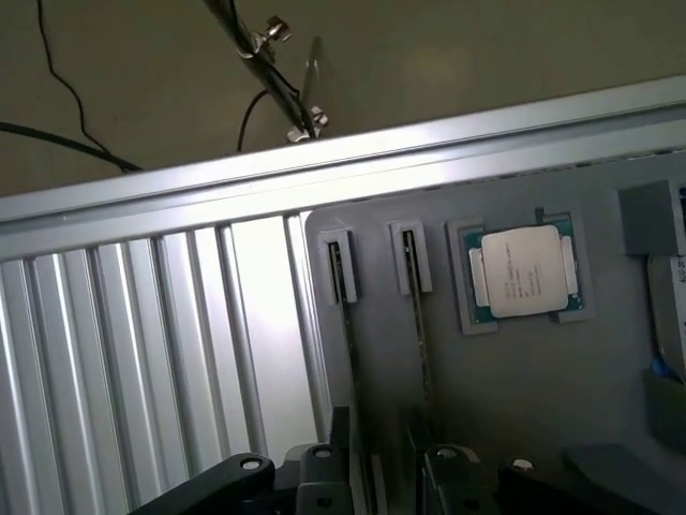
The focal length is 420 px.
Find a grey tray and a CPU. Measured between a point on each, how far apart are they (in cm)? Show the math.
Grey tray: pixel (515, 408), depth ~ 21.9 cm
CPU: pixel (522, 274), depth ~ 20.4 cm
Gap across the image ~ 7.0 cm
Depth gap = 21.9 - 20.4 = 1.5 cm
Straight-line distance = sqrt(gap across the image**2 + depth gap**2) = sqrt(7.0**2 + 1.5**2) = 7.2 cm
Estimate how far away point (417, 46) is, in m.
1.073
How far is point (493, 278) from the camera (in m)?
0.206
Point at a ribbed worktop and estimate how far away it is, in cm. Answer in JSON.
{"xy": [130, 355], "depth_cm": 24.8}
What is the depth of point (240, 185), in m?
0.242
